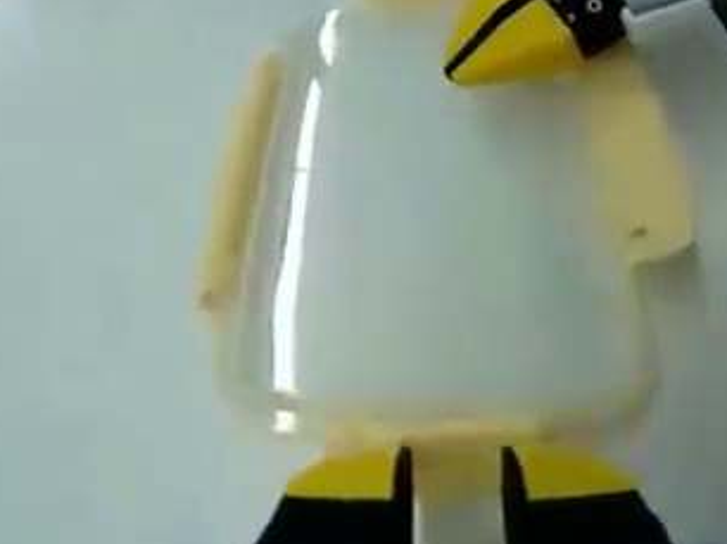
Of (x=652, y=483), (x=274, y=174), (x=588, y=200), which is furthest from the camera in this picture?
(x=274, y=174)

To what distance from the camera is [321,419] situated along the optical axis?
0.153 metres

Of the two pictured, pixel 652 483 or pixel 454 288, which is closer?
pixel 652 483

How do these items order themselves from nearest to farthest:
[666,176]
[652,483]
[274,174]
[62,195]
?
1. [652,483]
2. [666,176]
3. [274,174]
4. [62,195]

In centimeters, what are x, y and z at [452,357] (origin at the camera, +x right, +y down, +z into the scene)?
(2.7, 2.7, 15.4)

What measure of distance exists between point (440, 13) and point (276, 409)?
0.202 meters

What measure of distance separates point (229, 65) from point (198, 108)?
3.1cm

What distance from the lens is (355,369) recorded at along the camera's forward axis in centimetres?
15.8

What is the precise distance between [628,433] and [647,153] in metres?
0.096

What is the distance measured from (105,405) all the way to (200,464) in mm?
48

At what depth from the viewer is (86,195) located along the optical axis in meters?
0.218

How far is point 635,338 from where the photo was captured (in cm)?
14.3

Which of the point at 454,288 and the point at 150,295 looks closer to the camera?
the point at 454,288

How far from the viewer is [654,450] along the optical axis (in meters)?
0.126

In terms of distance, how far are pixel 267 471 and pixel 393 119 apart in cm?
14.3

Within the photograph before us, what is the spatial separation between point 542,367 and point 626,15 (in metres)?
0.120

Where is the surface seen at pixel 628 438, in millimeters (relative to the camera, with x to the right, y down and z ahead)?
(77, 52, 130)

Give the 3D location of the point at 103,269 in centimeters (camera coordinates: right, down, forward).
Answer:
(-11.3, 0.2, 19.6)

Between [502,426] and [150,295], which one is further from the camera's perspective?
[150,295]

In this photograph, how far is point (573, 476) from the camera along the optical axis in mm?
89

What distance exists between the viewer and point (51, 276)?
201 millimetres

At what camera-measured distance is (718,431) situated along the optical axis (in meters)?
0.123

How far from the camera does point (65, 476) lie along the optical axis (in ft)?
0.520
